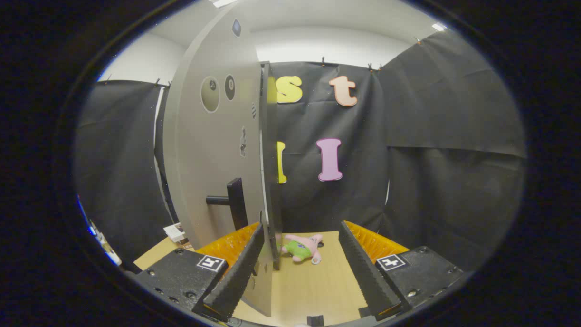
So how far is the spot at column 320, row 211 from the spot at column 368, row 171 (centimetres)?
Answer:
50.5
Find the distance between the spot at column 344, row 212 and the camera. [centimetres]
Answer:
111.8
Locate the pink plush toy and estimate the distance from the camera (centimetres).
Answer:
column 303, row 248, 66.9 cm
